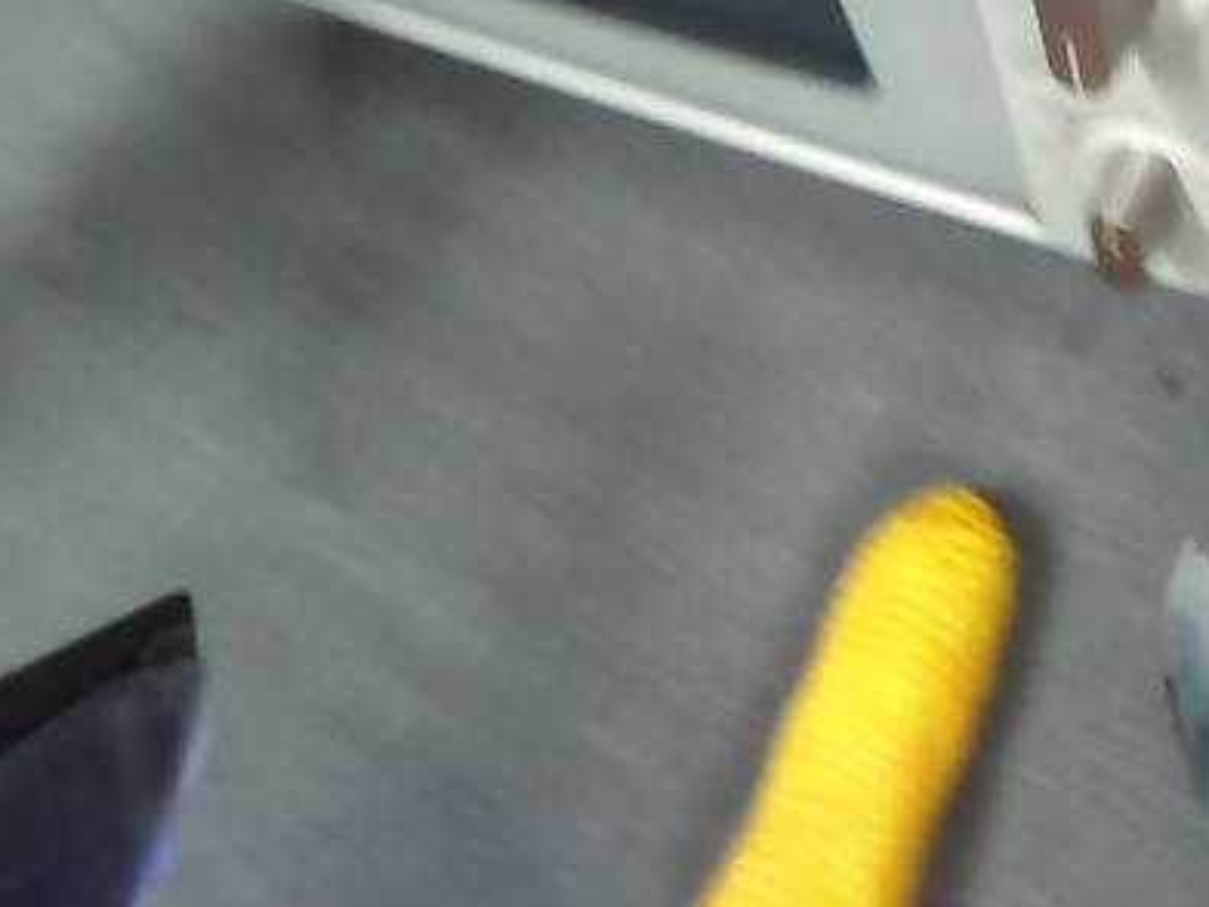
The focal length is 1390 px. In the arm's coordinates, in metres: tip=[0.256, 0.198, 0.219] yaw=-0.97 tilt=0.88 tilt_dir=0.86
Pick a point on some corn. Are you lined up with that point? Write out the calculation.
Corn: at (877, 757)
Spot straight below the gripper: (966, 888)
Error right in the image: about -0.015 m
Error up in the image: about 0.025 m
Image right, in the arm's axes = (cos(yaw), sin(yaw)) = (cos(-0.97), sin(-0.97)) = (0.565, -0.825)
Image up, in the arm's axes = (-sin(yaw), cos(yaw)) = (0.825, 0.565)
Move = error right * image right + error up * image up = -0.015 * (0.565, -0.825) + 0.025 * (0.825, 0.565) = (0.012, 0.026) m
Goal = tip + move = (0.256, 0.198) + (0.012, 0.026) = (0.268, 0.224) m
Distance to move = sqrt(0.012^2 + 0.026^2) = 0.029 m
Lined up (within 0.02 m)? 0.029 >= 0.02, so no
